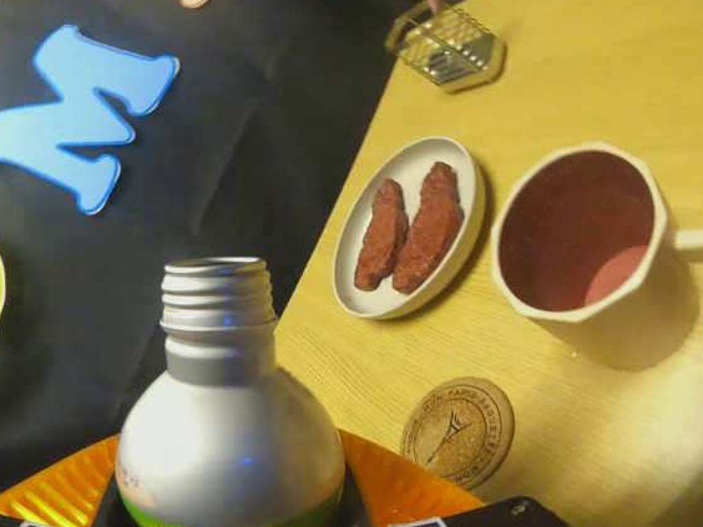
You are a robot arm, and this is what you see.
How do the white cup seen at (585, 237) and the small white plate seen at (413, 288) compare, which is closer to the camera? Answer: The white cup
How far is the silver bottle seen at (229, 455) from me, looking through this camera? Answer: 81 mm
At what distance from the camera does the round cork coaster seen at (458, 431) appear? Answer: 248 mm
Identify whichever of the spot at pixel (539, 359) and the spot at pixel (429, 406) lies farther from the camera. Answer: The spot at pixel (429, 406)
